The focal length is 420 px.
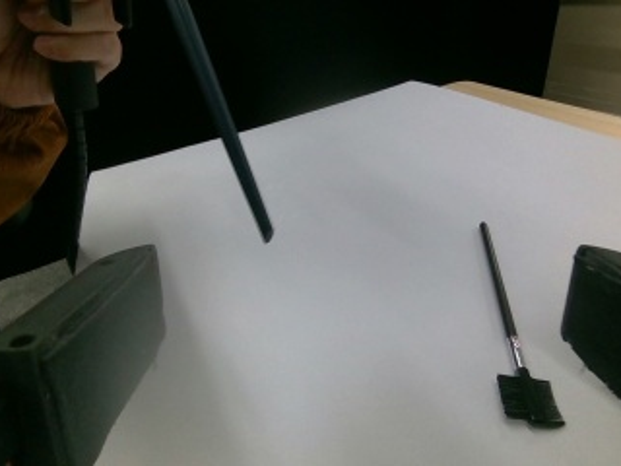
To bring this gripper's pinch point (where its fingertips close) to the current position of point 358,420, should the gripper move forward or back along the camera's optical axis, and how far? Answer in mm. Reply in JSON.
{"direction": "forward", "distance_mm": 91}

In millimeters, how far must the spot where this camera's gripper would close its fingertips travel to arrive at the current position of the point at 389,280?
177

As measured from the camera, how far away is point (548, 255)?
274mm

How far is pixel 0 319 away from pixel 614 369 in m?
1.80

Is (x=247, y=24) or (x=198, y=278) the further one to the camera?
(x=247, y=24)

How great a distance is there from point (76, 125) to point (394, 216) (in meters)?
0.24

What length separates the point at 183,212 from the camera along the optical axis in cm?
41.9

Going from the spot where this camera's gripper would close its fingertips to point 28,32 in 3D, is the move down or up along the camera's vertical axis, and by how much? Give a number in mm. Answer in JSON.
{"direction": "up", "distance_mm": 120}

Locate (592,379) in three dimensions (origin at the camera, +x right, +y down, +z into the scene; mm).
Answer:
(136, 70, 197)

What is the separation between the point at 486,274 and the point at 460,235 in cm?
4.6

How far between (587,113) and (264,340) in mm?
493

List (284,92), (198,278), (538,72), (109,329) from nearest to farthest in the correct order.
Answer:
(109,329) → (198,278) → (284,92) → (538,72)

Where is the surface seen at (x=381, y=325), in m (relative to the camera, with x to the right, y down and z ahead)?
(0.043, 0.055, 0.251)

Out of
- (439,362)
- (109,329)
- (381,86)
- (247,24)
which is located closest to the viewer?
(109,329)

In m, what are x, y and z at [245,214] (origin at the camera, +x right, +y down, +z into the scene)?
(-0.060, -0.017, 0.394)

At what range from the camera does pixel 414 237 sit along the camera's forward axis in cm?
31.7

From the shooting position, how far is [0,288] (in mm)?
1626

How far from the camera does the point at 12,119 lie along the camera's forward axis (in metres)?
0.26

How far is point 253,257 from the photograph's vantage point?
1.096 feet

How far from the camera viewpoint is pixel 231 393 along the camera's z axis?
230 millimetres

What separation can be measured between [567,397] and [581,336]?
142 millimetres

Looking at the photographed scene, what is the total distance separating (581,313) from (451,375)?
0.15 meters

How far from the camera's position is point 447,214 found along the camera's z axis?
33.6 cm

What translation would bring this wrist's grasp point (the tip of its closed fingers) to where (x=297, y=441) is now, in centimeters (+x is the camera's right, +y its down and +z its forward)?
(-1.8, 9.1, 8.8)

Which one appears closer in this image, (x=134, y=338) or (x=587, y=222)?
(x=134, y=338)

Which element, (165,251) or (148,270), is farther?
(165,251)

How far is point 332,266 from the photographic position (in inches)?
12.01
